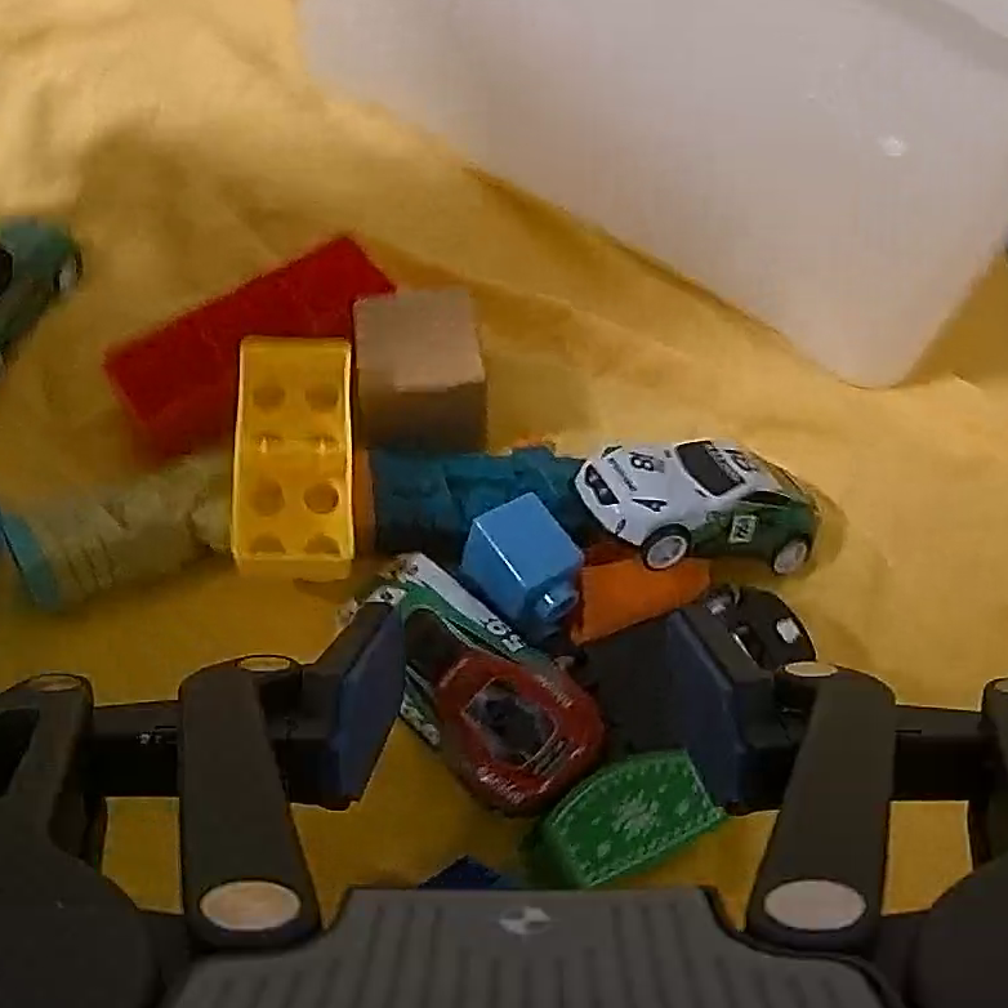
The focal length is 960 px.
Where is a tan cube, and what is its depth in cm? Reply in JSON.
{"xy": [419, 368], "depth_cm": 21.7}
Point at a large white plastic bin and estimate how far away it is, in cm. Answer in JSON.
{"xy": [707, 0], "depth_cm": 21.7}
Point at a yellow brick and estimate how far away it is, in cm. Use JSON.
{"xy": [294, 458], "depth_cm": 19.5}
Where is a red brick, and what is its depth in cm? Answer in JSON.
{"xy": [240, 317], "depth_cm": 22.6}
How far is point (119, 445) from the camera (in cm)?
22.0
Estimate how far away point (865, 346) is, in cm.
26.5
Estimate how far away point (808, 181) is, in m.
0.238
